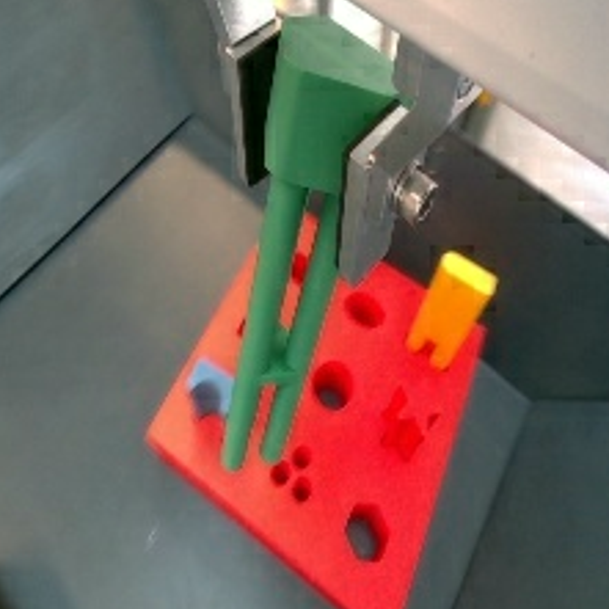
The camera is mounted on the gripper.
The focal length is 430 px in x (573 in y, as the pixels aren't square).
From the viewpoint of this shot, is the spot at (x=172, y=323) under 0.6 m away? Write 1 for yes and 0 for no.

1

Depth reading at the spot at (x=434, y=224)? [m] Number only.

0.442

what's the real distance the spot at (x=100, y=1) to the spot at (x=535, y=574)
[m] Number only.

0.638

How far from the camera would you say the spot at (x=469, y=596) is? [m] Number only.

0.370

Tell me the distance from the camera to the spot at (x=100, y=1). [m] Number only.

0.507

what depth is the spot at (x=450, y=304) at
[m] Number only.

0.347

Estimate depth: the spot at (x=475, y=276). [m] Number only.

0.327

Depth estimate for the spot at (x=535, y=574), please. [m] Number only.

0.349

